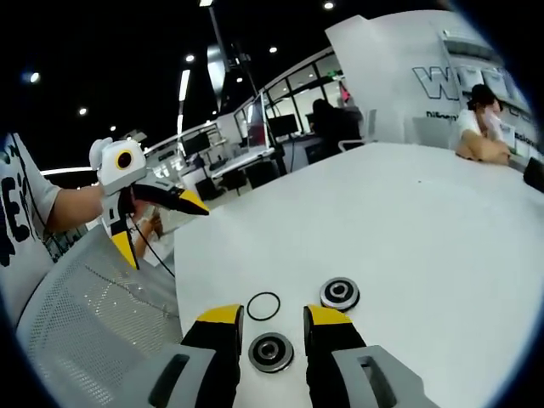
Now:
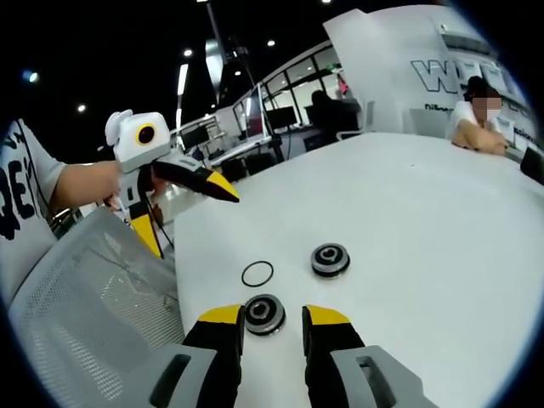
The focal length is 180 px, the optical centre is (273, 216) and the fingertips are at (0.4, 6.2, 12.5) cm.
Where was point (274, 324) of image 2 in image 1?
[283, 364]
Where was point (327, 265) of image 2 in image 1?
[338, 303]
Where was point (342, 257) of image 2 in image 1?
[353, 293]
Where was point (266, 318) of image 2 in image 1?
[275, 358]
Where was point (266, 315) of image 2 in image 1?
[275, 356]
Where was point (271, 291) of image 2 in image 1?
[279, 328]
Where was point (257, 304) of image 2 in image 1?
[266, 344]
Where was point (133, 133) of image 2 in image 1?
[112, 158]
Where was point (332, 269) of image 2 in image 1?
[343, 306]
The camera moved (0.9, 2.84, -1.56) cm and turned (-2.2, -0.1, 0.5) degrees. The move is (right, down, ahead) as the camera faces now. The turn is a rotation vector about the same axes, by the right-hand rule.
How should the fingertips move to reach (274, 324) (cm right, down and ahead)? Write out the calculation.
In image 1: (283, 364)
Lens distortion: too large to triangulate
Depth by eye: about 13.6 cm
Right of the camera: about 0.1 cm
Down from the camera: about 9.4 cm
Offset = (right, down, depth) - fingertips = (0.1, 9.4, 13.6) - (0.4, 6.2, 12.5) = (-0.3, 3.2, 1.1) cm
Between the fingers? no
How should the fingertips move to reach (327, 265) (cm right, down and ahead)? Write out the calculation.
In image 1: (338, 303)
Lens distortion: too large to triangulate
Depth by eye: about 17.4 cm
Right of the camera: about 5.5 cm
Down from the camera: about 5.0 cm
Offset = (right, down, depth) - fingertips = (5.5, 5.0, 17.4) - (0.4, 6.2, 12.5) = (5.1, -1.2, 4.9) cm
Between the fingers? no
